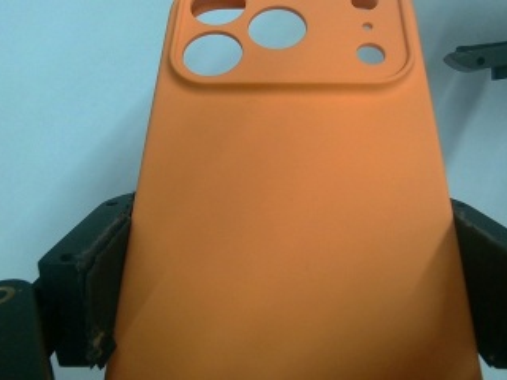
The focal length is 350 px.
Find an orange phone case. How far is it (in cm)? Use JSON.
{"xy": [293, 277], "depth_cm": 6.9}
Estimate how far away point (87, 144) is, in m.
0.188
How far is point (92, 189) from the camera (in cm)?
18.0
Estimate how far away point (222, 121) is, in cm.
8.0
